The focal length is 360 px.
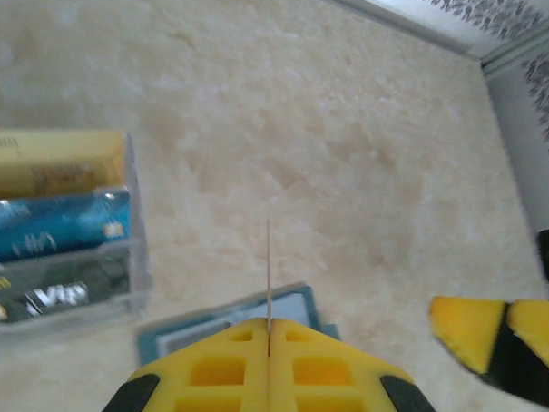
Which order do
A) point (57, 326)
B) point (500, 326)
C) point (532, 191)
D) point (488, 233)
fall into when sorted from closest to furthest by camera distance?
point (57, 326), point (500, 326), point (488, 233), point (532, 191)

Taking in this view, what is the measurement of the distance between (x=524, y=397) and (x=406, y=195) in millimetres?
256

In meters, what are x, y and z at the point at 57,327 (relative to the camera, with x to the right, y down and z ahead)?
(-0.138, 0.077, 0.221)

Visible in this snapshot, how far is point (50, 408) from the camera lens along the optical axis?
21.5 centimetres

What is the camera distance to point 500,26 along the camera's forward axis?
0.64m

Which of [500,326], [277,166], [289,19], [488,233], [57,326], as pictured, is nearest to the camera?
[57,326]

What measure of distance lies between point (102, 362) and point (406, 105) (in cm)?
48.0

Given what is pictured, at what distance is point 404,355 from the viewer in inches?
15.22

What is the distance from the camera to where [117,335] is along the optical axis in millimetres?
245

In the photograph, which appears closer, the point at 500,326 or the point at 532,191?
the point at 500,326

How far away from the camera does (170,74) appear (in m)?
0.32

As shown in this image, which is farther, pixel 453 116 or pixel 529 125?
pixel 529 125

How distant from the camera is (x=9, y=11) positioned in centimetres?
26.1

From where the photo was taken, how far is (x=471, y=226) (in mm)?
523

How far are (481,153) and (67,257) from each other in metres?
0.62

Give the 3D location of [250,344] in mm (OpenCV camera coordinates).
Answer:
(-5, 30, 76)

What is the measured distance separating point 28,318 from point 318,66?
0.38 meters

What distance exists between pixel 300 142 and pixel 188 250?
172 millimetres

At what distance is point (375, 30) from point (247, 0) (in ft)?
0.71

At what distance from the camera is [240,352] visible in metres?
0.07

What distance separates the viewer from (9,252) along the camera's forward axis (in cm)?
19.5

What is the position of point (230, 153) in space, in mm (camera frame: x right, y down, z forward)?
(-41, -49, 334)

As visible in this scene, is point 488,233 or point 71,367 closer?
point 71,367
